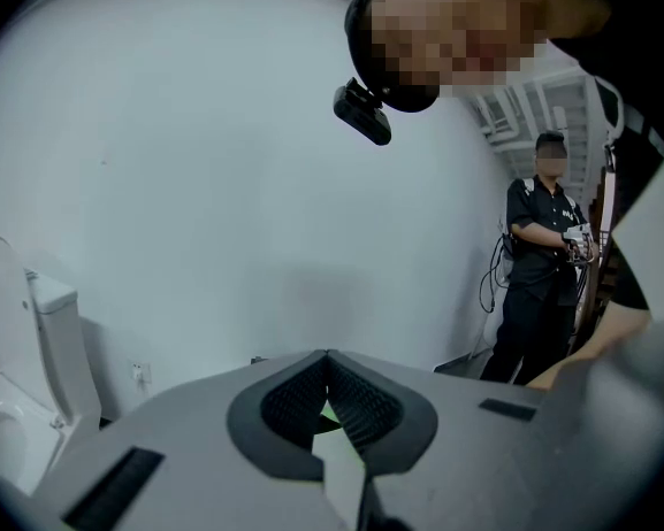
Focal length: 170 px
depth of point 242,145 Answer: Estimated at 39 cm.
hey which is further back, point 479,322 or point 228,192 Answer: point 479,322
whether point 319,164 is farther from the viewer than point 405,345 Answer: no
